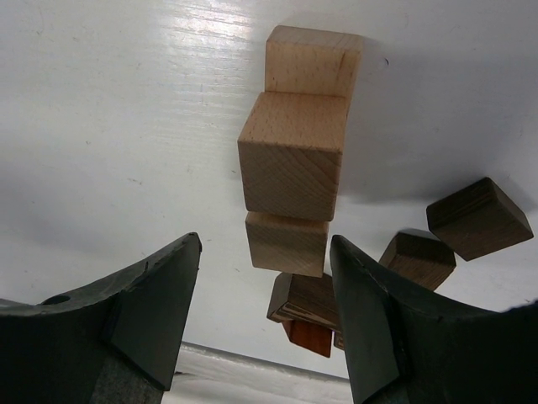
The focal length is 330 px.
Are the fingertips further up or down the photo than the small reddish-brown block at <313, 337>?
Up.
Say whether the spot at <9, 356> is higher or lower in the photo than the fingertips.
Lower.
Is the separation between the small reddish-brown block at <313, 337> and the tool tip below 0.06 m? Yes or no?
No.
